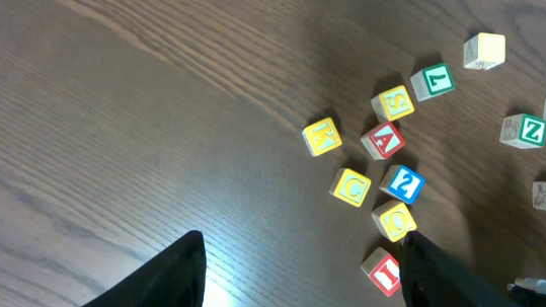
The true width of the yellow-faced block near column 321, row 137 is three centimetres.
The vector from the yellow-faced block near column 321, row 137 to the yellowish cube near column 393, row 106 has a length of eight centimetres.
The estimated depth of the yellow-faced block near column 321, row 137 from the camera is thirty-three centimetres.
